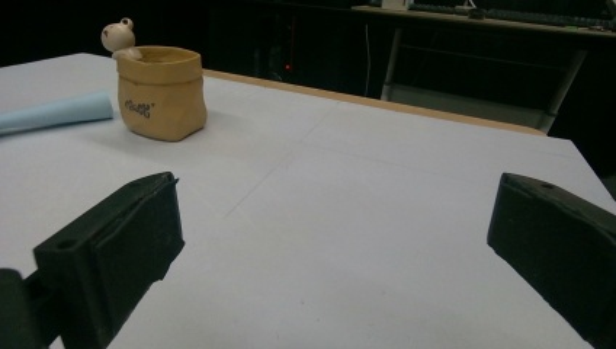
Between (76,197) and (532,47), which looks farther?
(532,47)

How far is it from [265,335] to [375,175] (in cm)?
17.4

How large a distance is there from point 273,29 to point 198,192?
6.449 ft

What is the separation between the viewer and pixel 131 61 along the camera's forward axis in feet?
0.91

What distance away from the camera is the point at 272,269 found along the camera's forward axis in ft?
0.61

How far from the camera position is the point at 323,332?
0.507 ft

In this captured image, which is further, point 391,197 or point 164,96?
point 164,96

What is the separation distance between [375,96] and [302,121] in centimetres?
146.8

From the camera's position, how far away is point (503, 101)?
154.0 centimetres

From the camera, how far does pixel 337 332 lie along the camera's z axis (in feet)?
0.51

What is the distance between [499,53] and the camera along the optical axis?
1480 millimetres

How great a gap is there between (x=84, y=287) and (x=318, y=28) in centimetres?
185.3

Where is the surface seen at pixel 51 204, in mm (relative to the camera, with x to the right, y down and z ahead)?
(-182, 21, 223)

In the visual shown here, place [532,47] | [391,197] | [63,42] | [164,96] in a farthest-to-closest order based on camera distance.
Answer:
[532,47] → [63,42] → [164,96] → [391,197]

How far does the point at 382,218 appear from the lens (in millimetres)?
232

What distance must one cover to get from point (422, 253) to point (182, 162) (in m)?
0.21

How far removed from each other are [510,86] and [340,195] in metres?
1.63

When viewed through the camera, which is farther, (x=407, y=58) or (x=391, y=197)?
(x=407, y=58)

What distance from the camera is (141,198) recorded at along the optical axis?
0.240 feet

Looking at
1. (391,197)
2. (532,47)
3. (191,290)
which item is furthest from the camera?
(532,47)

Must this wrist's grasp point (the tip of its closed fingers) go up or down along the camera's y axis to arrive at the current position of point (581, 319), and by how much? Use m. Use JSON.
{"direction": "down", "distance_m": 0.023}

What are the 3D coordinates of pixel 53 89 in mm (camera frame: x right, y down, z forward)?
(-343, -114, 423)

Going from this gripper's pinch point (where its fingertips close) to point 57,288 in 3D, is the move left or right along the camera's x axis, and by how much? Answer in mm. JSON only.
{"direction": "left", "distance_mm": 53}

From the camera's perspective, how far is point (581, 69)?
4.330ft

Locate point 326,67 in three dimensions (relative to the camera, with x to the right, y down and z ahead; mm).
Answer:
(103, -583, 1724)

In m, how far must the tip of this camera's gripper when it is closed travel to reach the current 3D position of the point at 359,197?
0.15

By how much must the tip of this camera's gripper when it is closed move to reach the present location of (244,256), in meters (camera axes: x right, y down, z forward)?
(-0.047, 0.044, 0.081)
